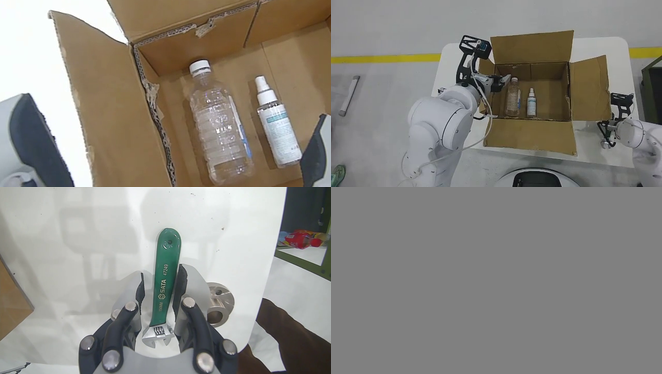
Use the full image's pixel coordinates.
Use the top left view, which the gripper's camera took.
Width-wise, the bottle at [221, 132] comes in at 6.6 centimetres.
From one end to the other, the bottle at [221, 132] is roughly 18.6 centimetres.
